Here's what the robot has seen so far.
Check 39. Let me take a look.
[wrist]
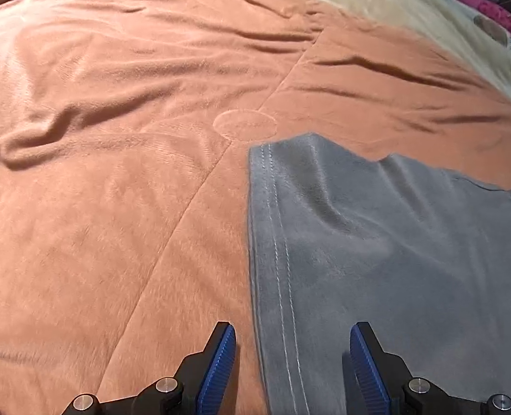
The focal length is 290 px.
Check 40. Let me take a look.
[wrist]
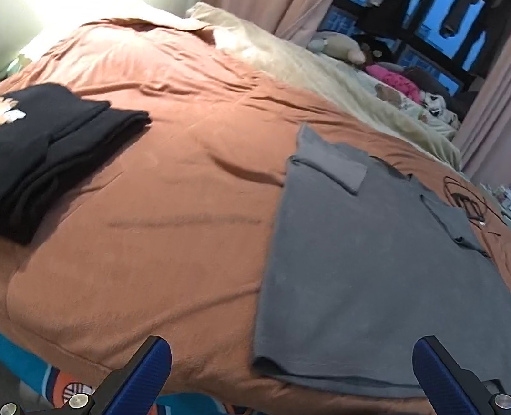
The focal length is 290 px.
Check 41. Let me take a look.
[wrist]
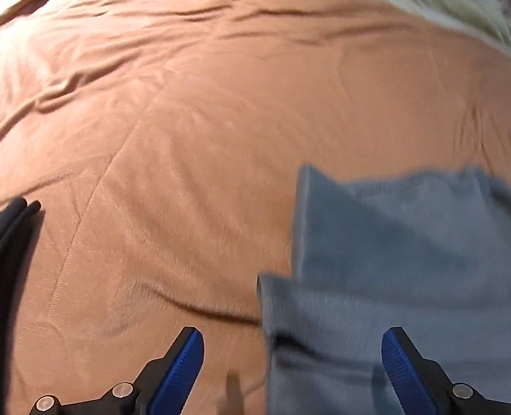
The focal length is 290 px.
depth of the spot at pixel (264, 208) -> The spot at pixel (264, 208) lies at roughly 21.7 cm from the camera.
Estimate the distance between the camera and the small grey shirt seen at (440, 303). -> In this image, the depth of the small grey shirt seen at (440, 303) is roughly 16.7 cm.
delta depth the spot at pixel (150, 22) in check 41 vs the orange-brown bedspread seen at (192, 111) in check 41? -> The camera's distance to the spot at pixel (150, 22) in check 41 is greater than its distance to the orange-brown bedspread seen at (192, 111) in check 41 by 13.1 cm.
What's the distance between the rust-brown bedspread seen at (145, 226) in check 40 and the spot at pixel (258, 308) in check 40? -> From the rust-brown bedspread seen at (145, 226) in check 40 to the spot at pixel (258, 308) in check 40 it is 13.3 cm.
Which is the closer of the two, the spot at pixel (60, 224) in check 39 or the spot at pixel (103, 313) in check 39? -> Between the spot at pixel (60, 224) in check 39 and the spot at pixel (103, 313) in check 39, the one closer to the camera is the spot at pixel (103, 313) in check 39.
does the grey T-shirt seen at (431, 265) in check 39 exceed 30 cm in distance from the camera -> No.
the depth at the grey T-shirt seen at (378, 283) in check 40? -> Relative to the camera, the grey T-shirt seen at (378, 283) in check 40 sits at a depth of 31.5 cm.
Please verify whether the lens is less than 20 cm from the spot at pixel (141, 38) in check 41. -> No.
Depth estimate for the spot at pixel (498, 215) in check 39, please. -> The estimated depth of the spot at pixel (498, 215) in check 39 from the camera is 20.6 cm.
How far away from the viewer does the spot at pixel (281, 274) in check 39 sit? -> The distance between the camera and the spot at pixel (281, 274) in check 39 comes out to 14.7 cm.
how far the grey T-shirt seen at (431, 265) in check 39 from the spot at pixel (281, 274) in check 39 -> Going straight from the grey T-shirt seen at (431, 265) in check 39 to the spot at pixel (281, 274) in check 39 covers 10.0 cm.
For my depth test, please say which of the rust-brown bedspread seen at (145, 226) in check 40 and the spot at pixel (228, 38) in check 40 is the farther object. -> Between the rust-brown bedspread seen at (145, 226) in check 40 and the spot at pixel (228, 38) in check 40, the more distant from the lens is the spot at pixel (228, 38) in check 40.
